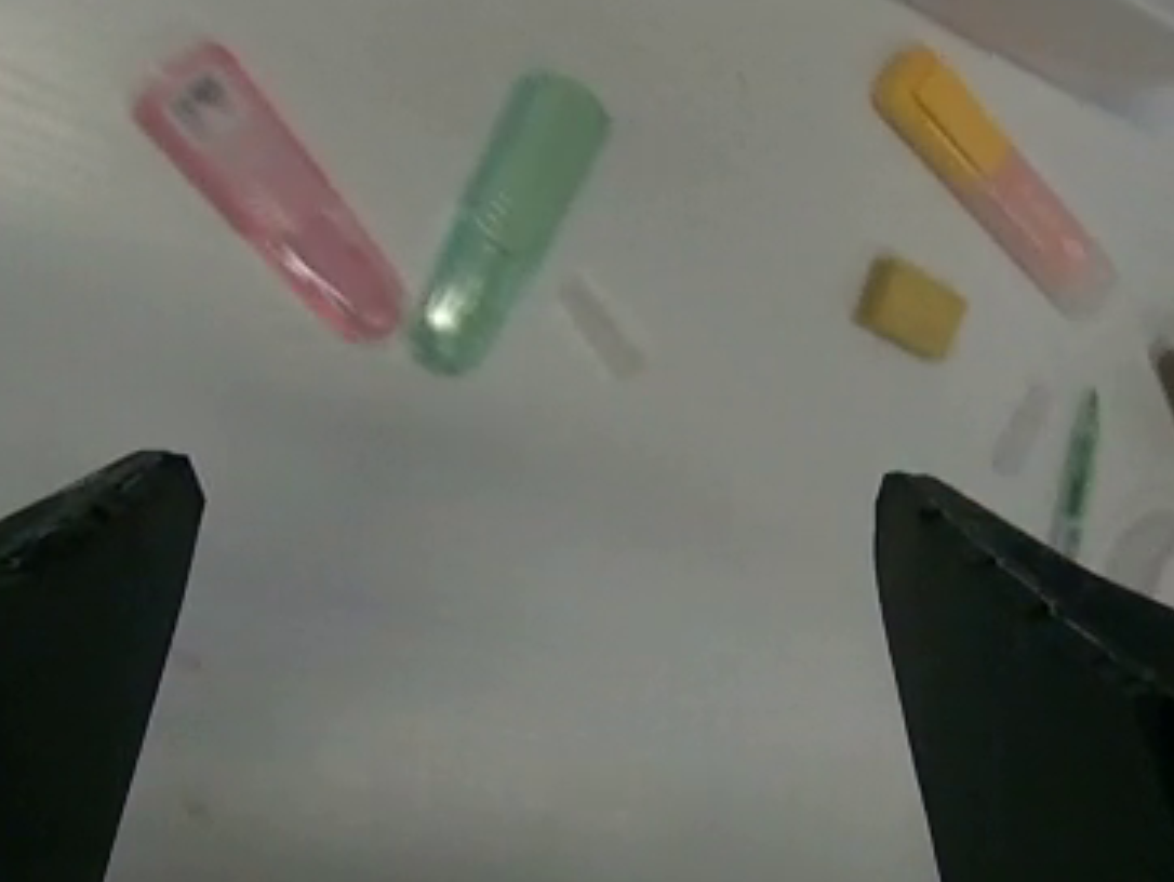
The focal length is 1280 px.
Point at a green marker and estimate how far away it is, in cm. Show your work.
Pixel: (546, 147)
Opposite edges: (440, 371), (573, 82)
Span in pixels = sqrt((573 - 440)**2 + (371 - 82)**2) = 318 px
Actual span ~ 8.4 cm
Depth = focal length * actual span / span in pixels = 1280 * 8.4 / 318 = 33.8 cm
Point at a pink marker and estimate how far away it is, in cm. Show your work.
Pixel: (205, 115)
Opposite edges: (165, 67), (398, 320)
Span in pixels = sqrt((398 - 165)**2 + (320 - 67)**2) = 344 px
Actual span ~ 8.3 cm
Depth = focal length * actual span / span in pixels = 1280 * 8.3 / 344 = 30.9 cm
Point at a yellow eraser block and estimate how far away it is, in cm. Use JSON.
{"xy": [919, 312], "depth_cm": 39.8}
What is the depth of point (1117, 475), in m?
0.459
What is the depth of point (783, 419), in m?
0.393
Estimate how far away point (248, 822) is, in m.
0.333
